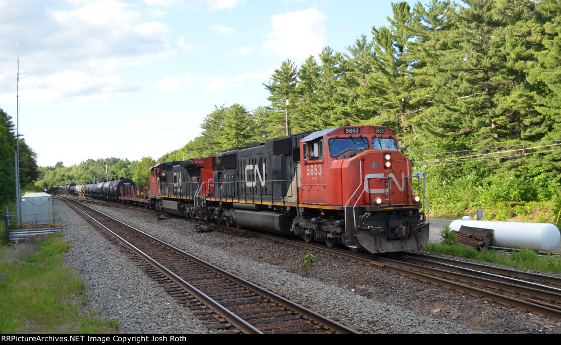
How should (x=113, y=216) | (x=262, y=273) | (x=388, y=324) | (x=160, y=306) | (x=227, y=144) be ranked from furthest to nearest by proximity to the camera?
(x=227, y=144), (x=113, y=216), (x=262, y=273), (x=160, y=306), (x=388, y=324)

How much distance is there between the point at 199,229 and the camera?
20.2 m

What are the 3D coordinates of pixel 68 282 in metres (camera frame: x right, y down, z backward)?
(-5.01, 2.62, -10.05)

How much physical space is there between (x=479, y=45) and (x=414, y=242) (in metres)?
20.4

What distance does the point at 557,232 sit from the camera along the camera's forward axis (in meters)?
14.0

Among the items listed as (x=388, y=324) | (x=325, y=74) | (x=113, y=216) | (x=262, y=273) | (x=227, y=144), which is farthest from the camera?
(x=227, y=144)

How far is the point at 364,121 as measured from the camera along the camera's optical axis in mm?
36125

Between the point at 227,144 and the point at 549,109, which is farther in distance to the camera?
the point at 227,144

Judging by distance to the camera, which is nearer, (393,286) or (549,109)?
(393,286)

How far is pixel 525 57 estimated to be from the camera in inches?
1003

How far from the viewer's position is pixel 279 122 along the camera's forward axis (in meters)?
54.3

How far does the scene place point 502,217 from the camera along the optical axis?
25203mm

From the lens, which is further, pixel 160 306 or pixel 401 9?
pixel 401 9

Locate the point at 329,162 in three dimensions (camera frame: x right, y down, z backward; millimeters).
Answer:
(1407, -299, -12180)

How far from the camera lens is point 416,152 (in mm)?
34344

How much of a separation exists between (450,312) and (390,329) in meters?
1.49

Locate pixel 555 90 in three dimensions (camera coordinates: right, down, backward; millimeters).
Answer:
(14284, -4264, -22031)

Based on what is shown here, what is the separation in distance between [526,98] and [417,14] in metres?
13.0

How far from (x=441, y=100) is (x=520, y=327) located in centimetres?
2554

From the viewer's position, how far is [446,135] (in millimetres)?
30234

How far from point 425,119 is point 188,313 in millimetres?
26881

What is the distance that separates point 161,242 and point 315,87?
3535 centimetres

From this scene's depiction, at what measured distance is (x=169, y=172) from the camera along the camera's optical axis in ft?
103
